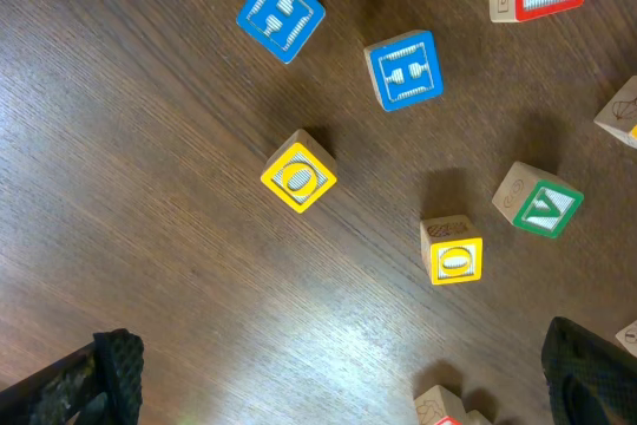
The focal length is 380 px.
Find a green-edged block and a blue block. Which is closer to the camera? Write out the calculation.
Green-edged block: at (555, 201), depth ≈ 21.1 cm
Blue block: at (402, 58), depth ≈ 18.0 cm
Compare the depths: 18.0 < 21.1
Closer: blue block
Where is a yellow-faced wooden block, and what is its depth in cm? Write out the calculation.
Pixel: (450, 235)
Edge pixels: (449, 216), (455, 283)
Apparent size = √((455 - 449)² + (283 - 216)²) = 67 px
True size ≈ 4.2 cm
Depth = focal length · true size / apparent size = 380 · 4.2 / 67 = 23.8 cm
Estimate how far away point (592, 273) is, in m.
0.27
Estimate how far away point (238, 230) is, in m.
0.25
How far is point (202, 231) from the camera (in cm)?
25.5
